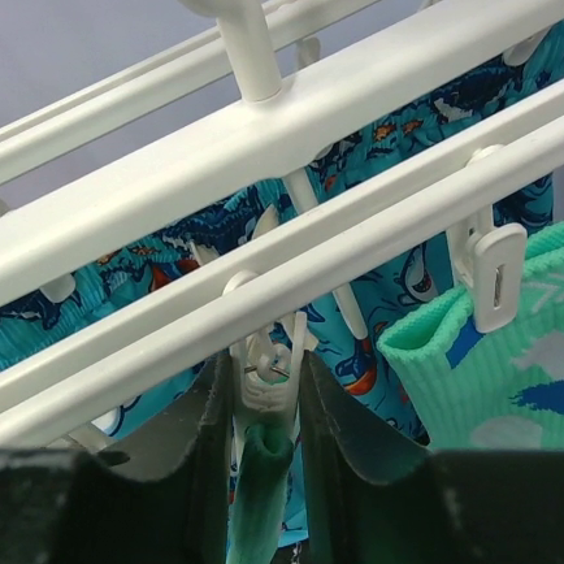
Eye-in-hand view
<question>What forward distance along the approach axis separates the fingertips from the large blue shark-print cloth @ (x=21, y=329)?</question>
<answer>Roughly 5.0 centimetres ahead of the tips.</answer>
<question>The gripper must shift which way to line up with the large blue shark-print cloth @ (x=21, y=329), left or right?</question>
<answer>Left, no doubt.</answer>
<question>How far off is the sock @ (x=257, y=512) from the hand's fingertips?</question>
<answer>4.2 centimetres away.</answer>
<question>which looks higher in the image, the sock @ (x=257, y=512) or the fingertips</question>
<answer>In the image, the fingertips appear higher than the sock @ (x=257, y=512).</answer>
